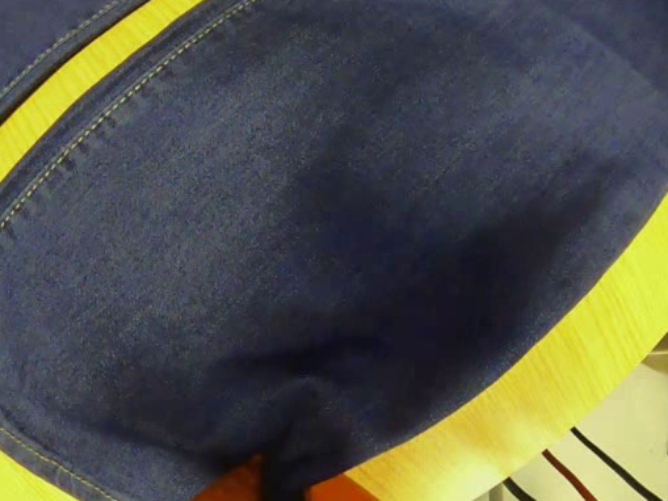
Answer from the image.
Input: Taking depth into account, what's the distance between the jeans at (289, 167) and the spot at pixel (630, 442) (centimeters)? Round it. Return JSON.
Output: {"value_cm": 98}
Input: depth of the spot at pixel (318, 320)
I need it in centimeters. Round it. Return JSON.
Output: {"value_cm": 12}
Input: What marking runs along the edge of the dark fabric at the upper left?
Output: A line of pale stitching runs along the seam there.
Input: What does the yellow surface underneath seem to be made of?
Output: It seems to be wood or a wood-look laminate.
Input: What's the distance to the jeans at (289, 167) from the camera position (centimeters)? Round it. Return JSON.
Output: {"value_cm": 13}
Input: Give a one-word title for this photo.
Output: Denim
